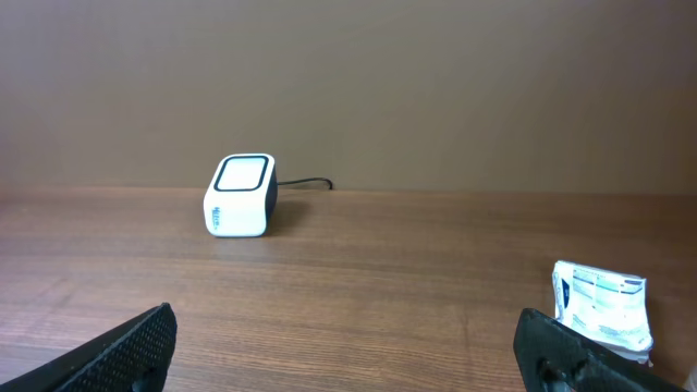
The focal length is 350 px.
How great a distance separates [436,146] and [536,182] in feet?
0.597

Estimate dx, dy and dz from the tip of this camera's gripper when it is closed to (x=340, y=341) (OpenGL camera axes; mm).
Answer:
(-5, -104, -239)

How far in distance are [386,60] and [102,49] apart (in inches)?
18.88

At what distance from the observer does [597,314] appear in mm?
325

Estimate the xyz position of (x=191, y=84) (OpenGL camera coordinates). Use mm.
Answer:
(-264, 189, -602)

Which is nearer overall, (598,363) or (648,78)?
(598,363)

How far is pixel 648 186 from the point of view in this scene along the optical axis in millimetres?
573

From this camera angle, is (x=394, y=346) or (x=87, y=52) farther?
(x=87, y=52)

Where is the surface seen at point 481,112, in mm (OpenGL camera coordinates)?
(216, 130, -557)

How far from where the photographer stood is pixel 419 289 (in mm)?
397

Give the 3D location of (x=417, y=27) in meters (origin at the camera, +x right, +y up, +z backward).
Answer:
(0.106, 0.245, -0.517)

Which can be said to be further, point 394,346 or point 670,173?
point 670,173

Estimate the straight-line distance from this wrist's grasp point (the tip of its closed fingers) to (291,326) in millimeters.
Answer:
282

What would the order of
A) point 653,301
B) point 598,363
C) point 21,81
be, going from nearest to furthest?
point 598,363 → point 653,301 → point 21,81

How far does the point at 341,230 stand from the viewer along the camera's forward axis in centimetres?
51.9

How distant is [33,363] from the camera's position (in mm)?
324

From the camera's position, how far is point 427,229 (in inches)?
20.15

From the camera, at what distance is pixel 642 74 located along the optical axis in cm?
50.4

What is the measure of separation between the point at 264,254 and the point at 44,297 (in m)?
0.254

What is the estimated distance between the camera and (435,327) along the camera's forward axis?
0.344 meters

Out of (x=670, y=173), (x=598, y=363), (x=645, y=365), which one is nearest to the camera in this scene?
(x=598, y=363)

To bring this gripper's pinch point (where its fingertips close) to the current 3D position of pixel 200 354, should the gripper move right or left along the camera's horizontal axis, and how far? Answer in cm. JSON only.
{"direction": "left", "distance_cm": 13.4}

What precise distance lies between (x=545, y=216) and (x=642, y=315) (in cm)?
23.1

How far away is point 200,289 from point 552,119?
1.834 ft

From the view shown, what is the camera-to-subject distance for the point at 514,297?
1.232 feet

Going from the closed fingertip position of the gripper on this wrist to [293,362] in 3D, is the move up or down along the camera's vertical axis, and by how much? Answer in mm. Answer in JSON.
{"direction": "down", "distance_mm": 115}

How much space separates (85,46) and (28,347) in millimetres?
497
